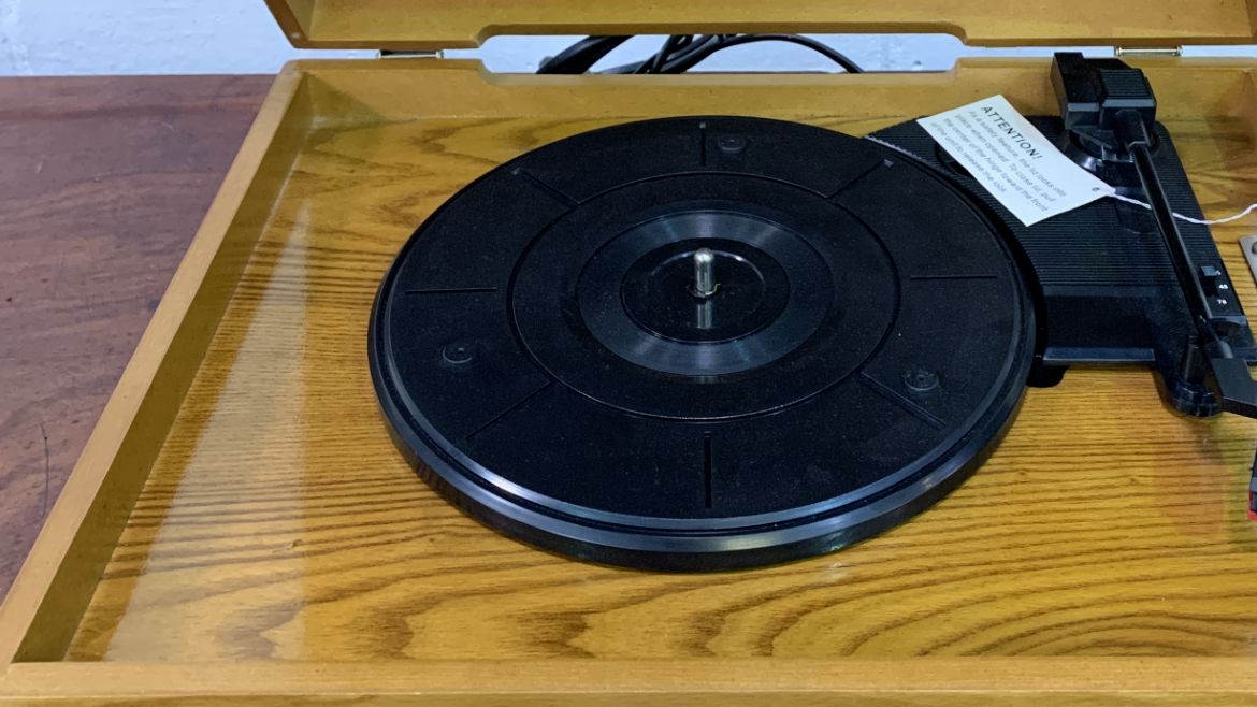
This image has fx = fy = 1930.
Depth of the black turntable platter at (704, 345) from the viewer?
61.7cm
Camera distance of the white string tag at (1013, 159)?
72.2cm
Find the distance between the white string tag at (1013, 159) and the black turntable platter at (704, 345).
16.4cm
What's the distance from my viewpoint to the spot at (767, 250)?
66.6cm
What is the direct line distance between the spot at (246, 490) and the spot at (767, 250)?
18.8cm
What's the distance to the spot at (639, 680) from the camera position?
50.6cm
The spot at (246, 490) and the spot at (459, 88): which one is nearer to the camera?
the spot at (246, 490)
